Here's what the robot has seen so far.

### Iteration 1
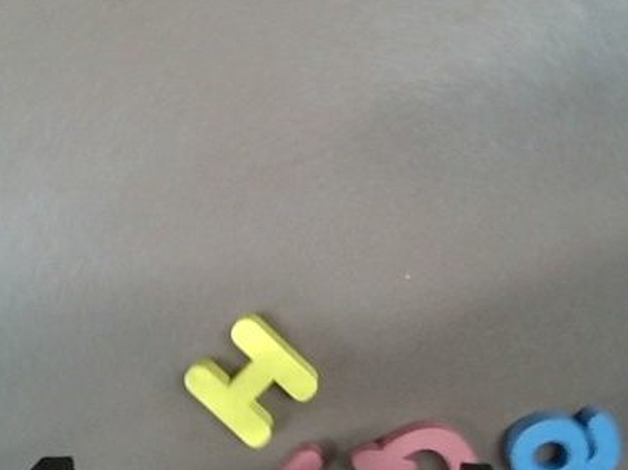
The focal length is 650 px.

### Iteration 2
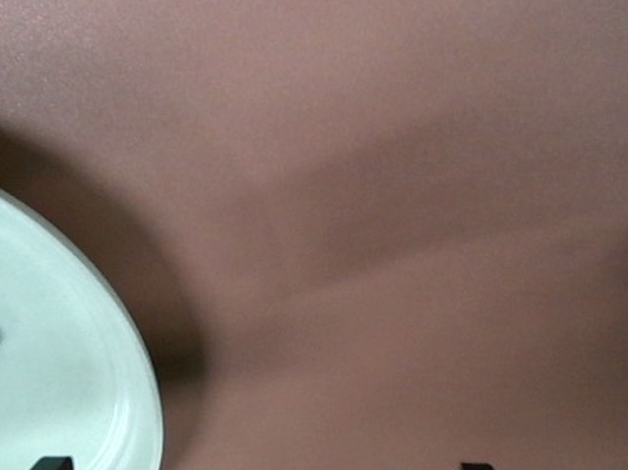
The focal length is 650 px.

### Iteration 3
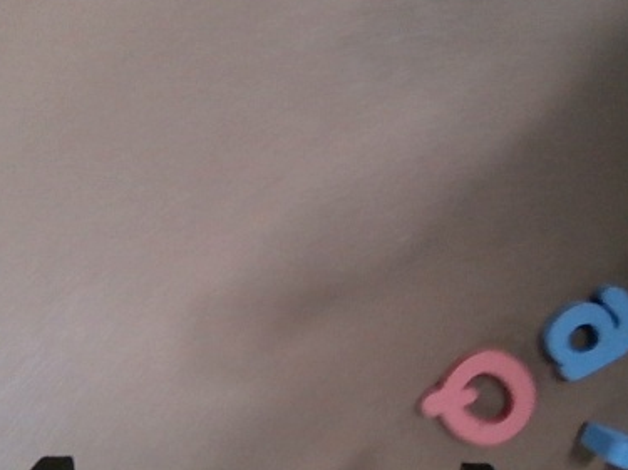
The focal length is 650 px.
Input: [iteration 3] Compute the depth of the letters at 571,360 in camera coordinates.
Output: It's about 0.222 m away.
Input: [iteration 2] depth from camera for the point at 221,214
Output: Depth: 0.223 m.
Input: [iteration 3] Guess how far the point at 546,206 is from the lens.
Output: I'd estimate 0.228 m.
